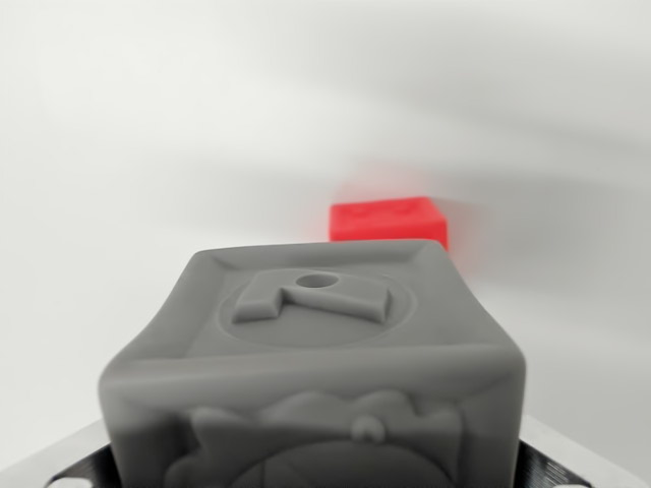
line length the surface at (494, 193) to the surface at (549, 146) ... 36 millimeters.
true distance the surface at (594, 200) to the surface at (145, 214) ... 245 millimeters.
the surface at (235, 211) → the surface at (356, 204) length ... 67 millimeters.
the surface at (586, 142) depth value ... 273 millimeters.
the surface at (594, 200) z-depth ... 281 millimeters.
